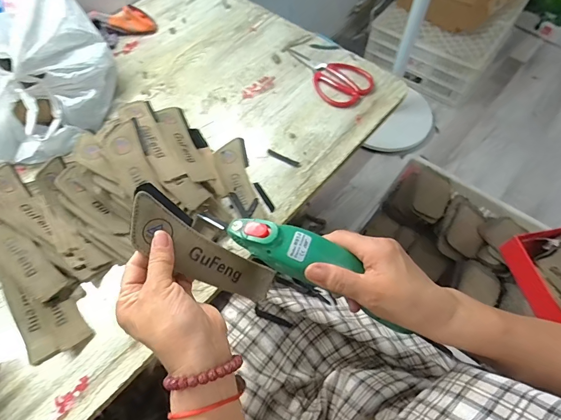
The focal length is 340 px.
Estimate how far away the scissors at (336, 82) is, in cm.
63.4
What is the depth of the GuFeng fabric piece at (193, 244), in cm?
32.8
